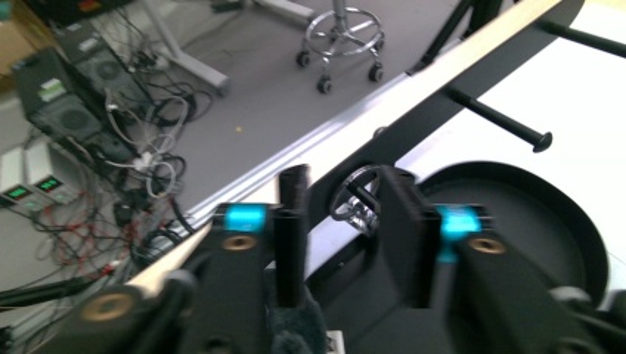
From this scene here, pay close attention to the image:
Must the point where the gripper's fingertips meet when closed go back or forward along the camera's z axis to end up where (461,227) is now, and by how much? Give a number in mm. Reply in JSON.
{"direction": "back", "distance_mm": 39}

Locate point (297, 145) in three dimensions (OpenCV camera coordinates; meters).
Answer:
(-0.061, -0.122, 1.234)

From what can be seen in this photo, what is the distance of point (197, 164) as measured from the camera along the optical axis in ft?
4.150

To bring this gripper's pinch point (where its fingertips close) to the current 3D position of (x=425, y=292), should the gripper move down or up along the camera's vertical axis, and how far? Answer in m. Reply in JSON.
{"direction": "down", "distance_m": 0.022}

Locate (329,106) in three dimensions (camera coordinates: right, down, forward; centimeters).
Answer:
(6.9, -28.9, 132.1)

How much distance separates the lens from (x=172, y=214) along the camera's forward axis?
3.757 feet

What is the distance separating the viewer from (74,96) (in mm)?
1055

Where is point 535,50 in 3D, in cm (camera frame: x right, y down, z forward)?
(11.2, -6.4, 16.0)

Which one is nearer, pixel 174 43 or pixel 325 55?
pixel 325 55

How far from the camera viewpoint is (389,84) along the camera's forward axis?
1.336 metres

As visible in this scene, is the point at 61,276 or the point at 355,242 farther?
the point at 61,276

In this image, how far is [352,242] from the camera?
0.904 ft

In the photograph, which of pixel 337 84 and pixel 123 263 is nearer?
pixel 123 263

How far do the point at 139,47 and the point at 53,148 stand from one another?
760 mm

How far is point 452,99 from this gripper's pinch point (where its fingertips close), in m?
0.073

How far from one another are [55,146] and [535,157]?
5.280ft

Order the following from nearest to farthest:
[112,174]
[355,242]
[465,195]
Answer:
1. [355,242]
2. [465,195]
3. [112,174]

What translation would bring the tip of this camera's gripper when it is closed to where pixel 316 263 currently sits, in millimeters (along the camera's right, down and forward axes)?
(-6, 70, 176)

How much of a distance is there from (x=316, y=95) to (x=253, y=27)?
0.686 metres

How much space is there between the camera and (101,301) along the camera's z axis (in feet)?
0.184

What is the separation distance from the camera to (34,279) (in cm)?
109.3

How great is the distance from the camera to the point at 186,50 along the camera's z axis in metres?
1.717

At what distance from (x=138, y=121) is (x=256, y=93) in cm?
52.5

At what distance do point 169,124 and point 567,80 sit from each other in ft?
4.528

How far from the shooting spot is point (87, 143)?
1.172 metres

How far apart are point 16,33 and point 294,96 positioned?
1.325 meters

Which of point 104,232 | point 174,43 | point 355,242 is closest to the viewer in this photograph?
point 355,242
